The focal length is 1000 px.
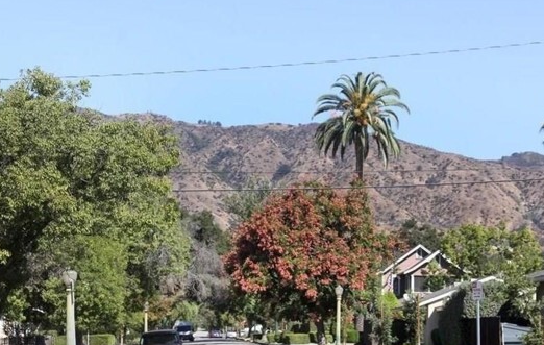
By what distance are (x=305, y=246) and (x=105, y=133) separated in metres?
34.0

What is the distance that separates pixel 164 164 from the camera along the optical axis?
1524 inches

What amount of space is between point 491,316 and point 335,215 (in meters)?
20.1

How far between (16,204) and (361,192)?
39935mm

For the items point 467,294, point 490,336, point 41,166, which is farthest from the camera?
point 467,294

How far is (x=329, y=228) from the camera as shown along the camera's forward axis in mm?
57059

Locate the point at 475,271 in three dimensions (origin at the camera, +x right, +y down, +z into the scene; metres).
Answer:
(14.66, 7.13, 71.51)

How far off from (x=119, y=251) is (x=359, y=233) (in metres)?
21.0

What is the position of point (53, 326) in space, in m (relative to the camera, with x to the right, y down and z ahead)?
(-8.39, 5.93, 38.35)

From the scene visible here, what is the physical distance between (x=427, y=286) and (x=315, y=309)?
20289mm

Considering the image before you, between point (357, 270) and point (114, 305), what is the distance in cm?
2151

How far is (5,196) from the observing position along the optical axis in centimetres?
2009

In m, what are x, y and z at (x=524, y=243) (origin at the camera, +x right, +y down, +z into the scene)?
(18.51, 5.19, 72.74)

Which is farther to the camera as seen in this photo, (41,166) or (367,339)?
(367,339)

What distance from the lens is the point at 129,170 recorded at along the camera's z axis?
2271 cm

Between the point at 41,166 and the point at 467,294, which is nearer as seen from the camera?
the point at 41,166

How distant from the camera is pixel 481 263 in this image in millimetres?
72012

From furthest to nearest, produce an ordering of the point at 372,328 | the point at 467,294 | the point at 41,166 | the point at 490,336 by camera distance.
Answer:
the point at 372,328, the point at 467,294, the point at 490,336, the point at 41,166

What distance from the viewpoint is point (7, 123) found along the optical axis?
20.1m

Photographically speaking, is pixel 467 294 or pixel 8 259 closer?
pixel 8 259

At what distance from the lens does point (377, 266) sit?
58126 millimetres

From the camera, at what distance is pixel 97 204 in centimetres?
2304

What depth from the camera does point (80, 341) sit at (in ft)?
131
